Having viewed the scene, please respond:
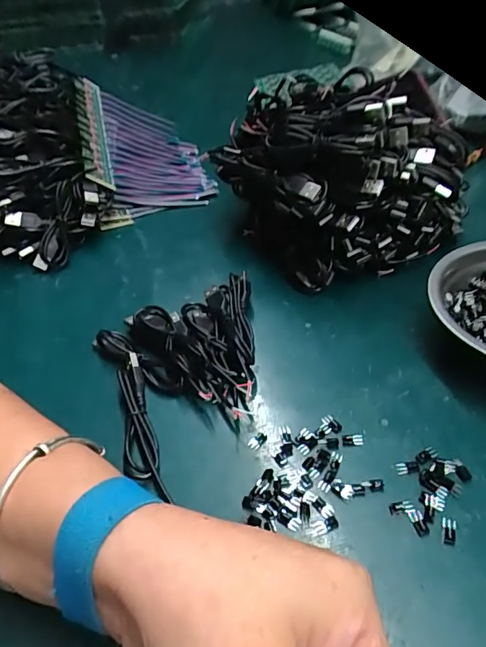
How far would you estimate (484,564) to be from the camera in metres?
0.235

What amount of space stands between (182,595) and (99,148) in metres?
0.454

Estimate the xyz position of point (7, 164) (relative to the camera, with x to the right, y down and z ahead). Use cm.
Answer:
(-20.1, -13.5, 41.1)

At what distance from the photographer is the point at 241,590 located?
152mm

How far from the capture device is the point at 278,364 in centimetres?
34.3

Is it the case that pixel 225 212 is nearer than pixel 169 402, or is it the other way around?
pixel 169 402

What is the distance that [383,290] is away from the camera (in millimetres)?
395

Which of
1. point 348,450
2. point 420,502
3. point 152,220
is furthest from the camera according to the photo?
point 152,220

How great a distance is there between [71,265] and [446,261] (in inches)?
12.47

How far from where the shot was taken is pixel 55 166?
17.51 inches

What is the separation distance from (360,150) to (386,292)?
112 millimetres

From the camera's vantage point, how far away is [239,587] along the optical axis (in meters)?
0.153

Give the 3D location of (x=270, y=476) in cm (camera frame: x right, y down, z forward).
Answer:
(1.5, 8.7, 27.4)

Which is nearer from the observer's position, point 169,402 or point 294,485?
point 294,485

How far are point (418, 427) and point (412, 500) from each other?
5.1 centimetres

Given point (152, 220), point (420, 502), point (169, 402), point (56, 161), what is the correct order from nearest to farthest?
point (420, 502) → point (169, 402) → point (56, 161) → point (152, 220)

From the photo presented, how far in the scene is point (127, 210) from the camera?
50.4 cm

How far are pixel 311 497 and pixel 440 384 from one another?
0.403 feet

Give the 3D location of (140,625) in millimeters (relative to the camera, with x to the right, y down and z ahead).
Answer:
(-33, 96, 153)

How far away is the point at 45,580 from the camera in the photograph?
0.183 meters

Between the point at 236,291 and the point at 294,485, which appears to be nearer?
the point at 294,485

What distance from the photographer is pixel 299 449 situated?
11.31 inches

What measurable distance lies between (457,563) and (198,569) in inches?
5.89
